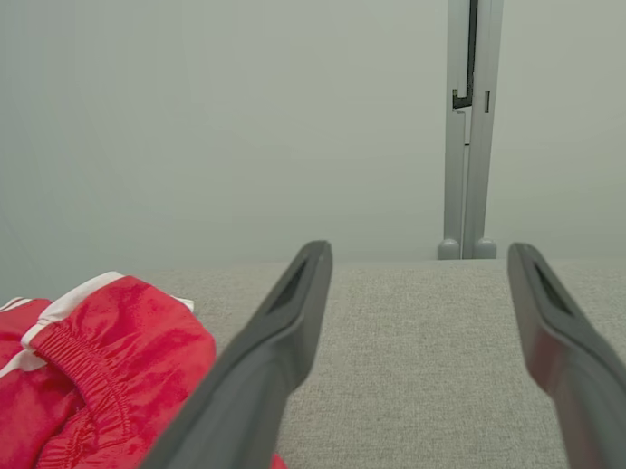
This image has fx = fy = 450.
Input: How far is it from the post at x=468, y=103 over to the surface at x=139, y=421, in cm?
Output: 63.0 cm.
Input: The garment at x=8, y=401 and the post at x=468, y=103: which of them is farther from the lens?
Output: The post.
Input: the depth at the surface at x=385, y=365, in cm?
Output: 31.3 cm.
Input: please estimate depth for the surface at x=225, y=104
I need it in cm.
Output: 73.6 cm.
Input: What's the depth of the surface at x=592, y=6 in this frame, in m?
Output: 0.586 m.
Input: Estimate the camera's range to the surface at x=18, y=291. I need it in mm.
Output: 929 mm.
